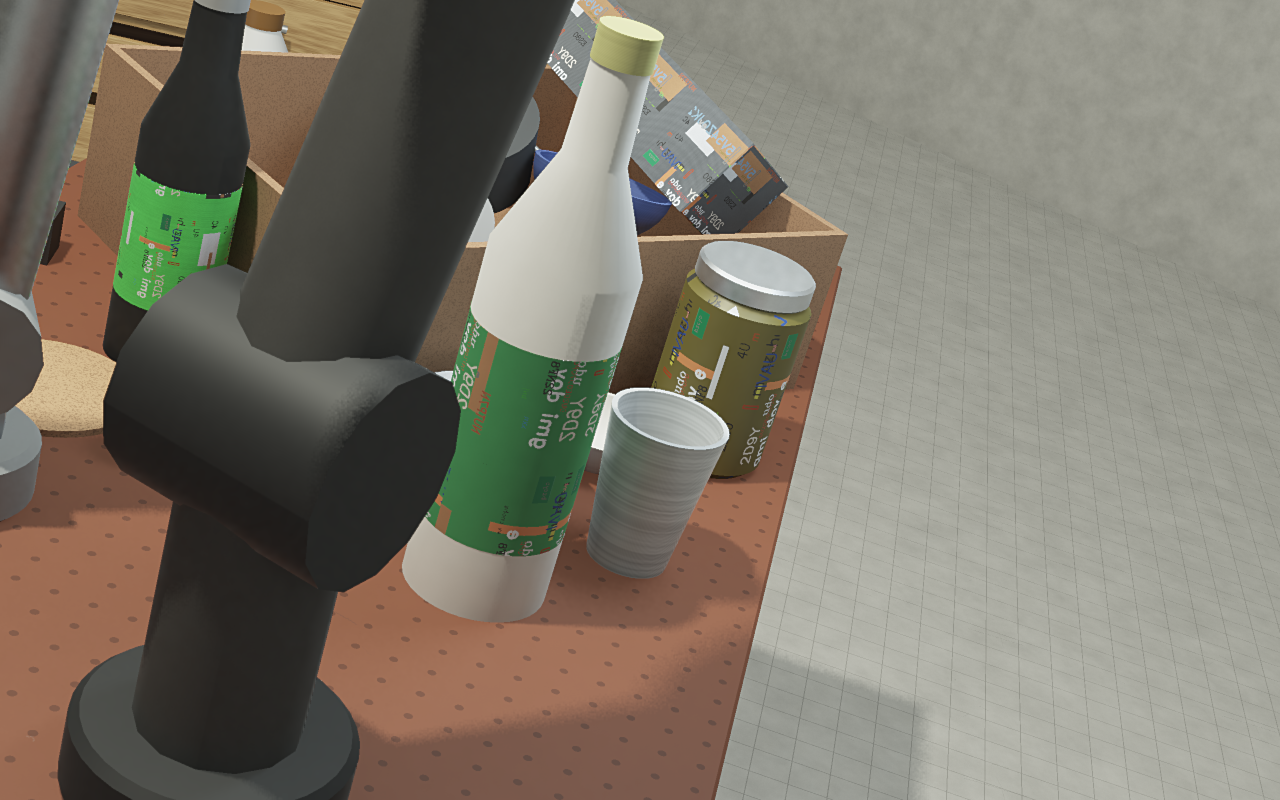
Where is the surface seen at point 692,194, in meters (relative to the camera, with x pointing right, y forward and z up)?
(0.035, 1.215, 0.136)

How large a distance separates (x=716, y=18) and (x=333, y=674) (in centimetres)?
406.6

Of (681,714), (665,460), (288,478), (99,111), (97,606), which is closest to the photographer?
(288,478)

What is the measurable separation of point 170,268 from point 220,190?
2.08 inches

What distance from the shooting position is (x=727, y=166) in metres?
1.210

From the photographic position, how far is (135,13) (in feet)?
7.812

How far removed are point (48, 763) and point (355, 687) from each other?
15.0 centimetres

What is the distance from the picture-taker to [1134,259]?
13.495 feet

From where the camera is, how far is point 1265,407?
3.477 m

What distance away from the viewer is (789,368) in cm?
111.8

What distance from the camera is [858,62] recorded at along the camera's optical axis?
4.537 metres

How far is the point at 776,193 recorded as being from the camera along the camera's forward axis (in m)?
1.258

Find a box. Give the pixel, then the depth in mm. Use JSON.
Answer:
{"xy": [679, 134], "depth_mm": 1237}

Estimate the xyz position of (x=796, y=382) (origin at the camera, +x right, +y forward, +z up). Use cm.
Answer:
(11.1, 130.7, 1.2)

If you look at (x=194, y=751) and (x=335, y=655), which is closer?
(x=194, y=751)

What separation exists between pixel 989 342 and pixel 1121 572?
791 millimetres

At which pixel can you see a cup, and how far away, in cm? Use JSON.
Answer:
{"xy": [650, 478], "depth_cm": 96.8}

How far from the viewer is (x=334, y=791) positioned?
28.64 inches

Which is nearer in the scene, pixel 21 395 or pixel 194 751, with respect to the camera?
pixel 194 751
